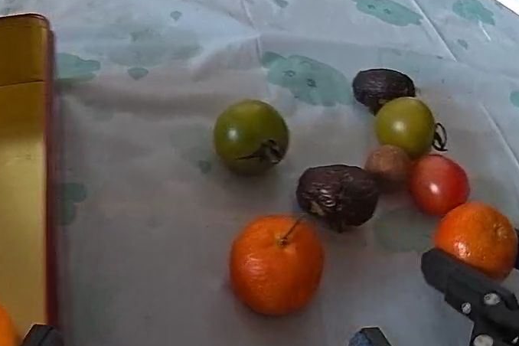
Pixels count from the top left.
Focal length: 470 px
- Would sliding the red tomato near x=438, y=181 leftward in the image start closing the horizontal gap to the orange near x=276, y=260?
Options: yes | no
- yes
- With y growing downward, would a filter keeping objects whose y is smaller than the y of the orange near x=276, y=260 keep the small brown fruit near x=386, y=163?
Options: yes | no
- yes
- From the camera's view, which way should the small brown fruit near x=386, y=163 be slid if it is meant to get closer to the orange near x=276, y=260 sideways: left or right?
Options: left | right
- left
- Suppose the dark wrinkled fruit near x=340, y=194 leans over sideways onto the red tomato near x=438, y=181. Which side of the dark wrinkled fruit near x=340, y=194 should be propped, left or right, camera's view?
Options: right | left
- right
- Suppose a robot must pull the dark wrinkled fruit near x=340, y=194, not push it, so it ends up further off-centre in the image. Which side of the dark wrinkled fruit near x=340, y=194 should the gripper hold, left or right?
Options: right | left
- right
